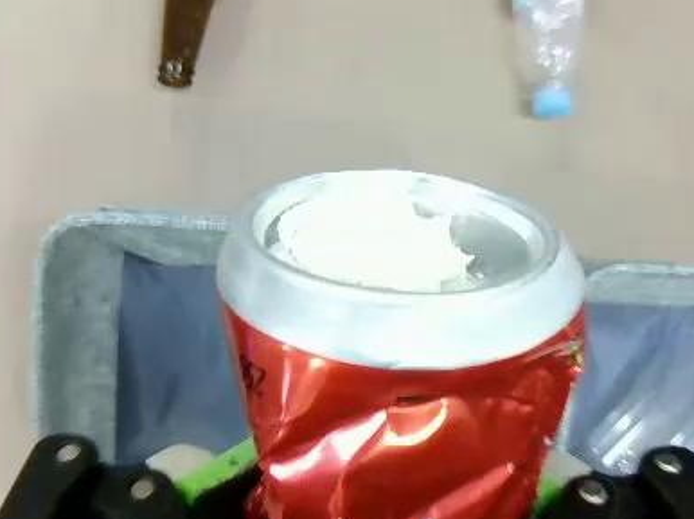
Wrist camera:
> Can you estimate how far pixel (x=511, y=478) is from pixel (x=689, y=422)? (Unit: mm)
471
> Can you estimate how far pixel (x=195, y=6) is from pixel (x=162, y=387)? (Unit: mm)
238
> Can you estimate how far pixel (x=500, y=514) is from pixel (x=13, y=442)? (Unit: mm)
362
